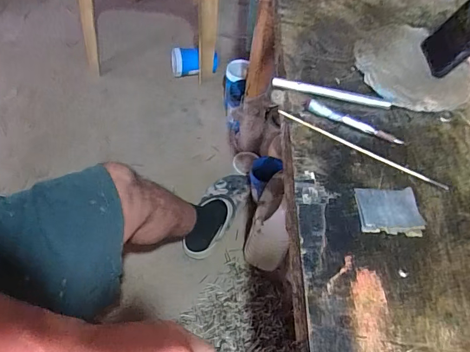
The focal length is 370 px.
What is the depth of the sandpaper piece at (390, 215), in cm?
43.8
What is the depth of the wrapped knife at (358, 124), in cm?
49.4
